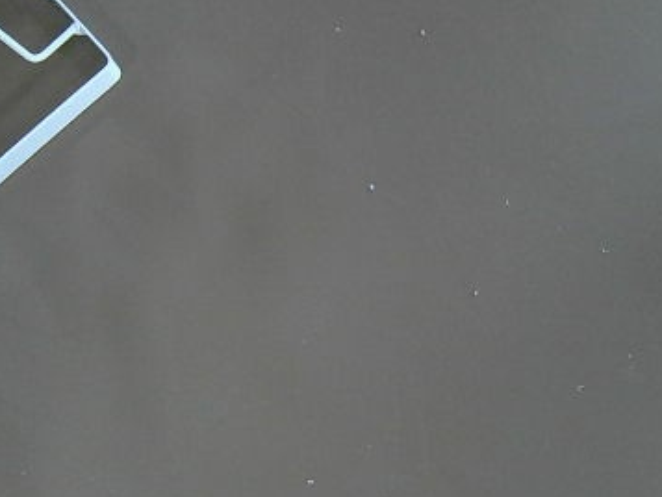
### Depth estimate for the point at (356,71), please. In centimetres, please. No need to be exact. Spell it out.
forty centimetres

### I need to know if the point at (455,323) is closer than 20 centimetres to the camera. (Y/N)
N

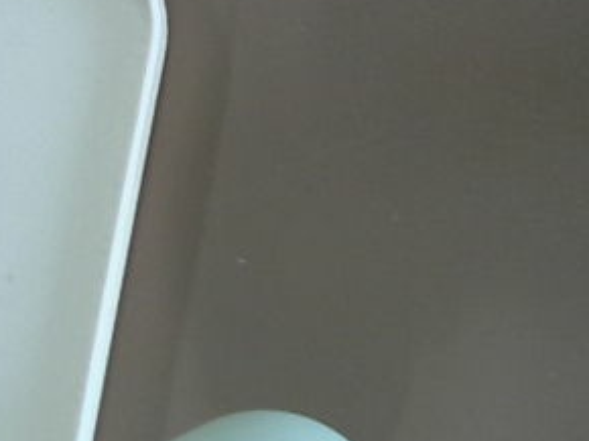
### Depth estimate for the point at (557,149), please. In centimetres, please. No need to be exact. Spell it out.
twenty-four centimetres

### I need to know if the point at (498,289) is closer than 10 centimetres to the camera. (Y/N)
N

